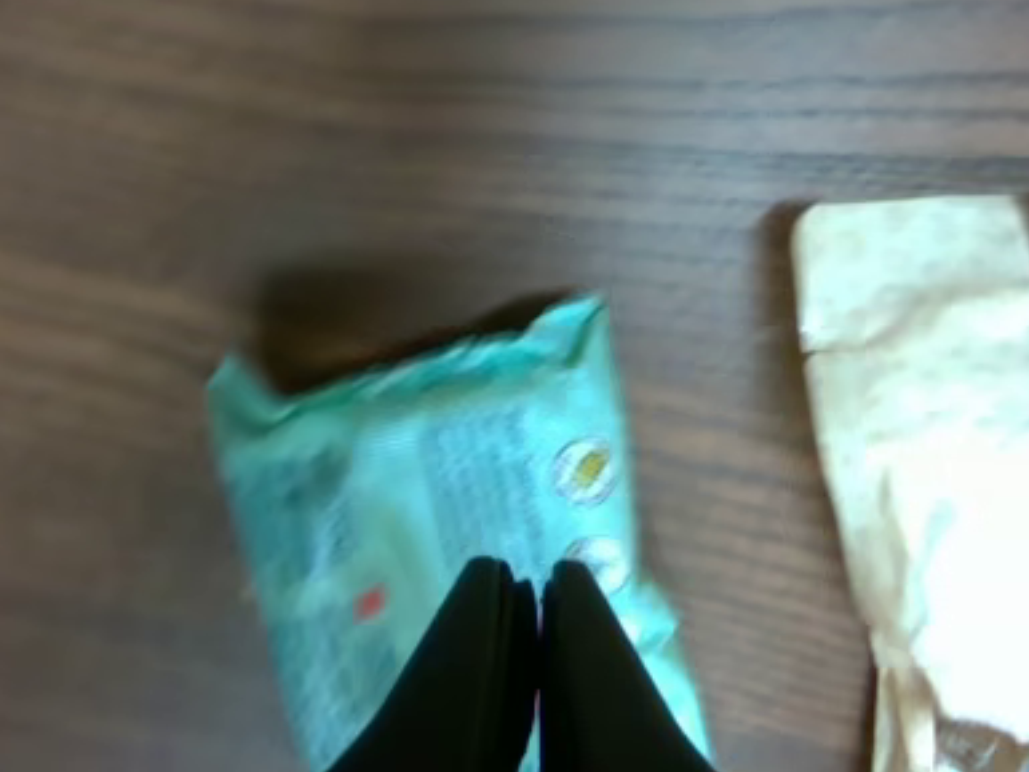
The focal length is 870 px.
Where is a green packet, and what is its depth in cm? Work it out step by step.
Pixel: (450, 458)
Edges: (259, 604), (634, 516)
Size in the image = √((634 - 259)² + (604 - 516)²) = 385 px
True size ≈ 7.0 cm
Depth = focal length · true size / size in the image = 870 · 7.0 / 385 = 15.8 cm
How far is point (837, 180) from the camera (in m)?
0.177
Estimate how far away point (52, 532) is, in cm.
18.5
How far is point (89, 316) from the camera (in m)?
0.179
